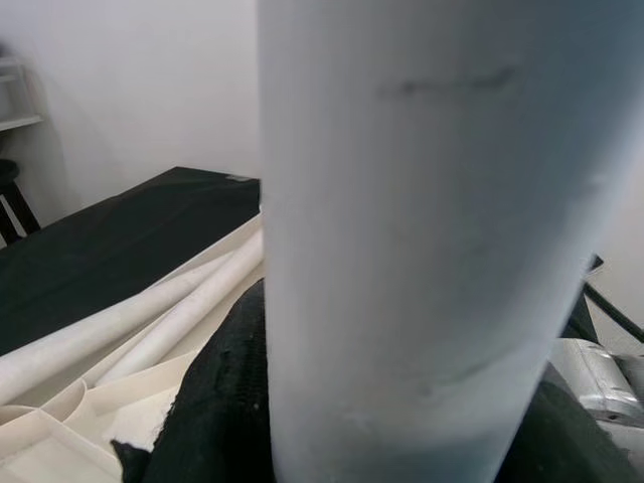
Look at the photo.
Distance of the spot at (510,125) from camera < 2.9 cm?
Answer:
no
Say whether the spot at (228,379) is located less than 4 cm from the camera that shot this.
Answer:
no
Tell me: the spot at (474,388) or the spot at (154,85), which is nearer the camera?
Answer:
the spot at (474,388)
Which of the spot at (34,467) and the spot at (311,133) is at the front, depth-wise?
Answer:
the spot at (311,133)
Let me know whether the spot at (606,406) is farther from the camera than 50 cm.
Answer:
no
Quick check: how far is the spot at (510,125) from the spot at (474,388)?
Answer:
3.8 cm
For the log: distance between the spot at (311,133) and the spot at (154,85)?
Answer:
89.3 cm
